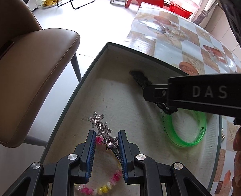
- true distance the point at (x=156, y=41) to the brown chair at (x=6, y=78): 46.4 centimeters
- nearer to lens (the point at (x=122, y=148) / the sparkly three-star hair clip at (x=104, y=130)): the point at (x=122, y=148)
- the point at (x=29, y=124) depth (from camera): 26.6 centimeters
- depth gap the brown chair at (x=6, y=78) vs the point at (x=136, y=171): 20.6 centimeters
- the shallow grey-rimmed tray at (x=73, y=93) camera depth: 12.6 centimeters
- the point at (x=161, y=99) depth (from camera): 13.6 centimeters
